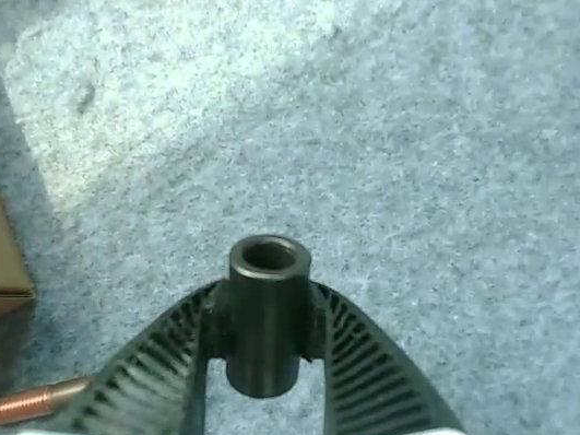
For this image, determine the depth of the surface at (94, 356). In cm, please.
17.8

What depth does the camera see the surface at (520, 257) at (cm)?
16.4

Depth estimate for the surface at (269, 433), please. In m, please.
0.166

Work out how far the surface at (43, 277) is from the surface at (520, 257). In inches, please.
6.7

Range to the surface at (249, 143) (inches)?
7.2

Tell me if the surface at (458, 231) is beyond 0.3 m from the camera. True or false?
False.

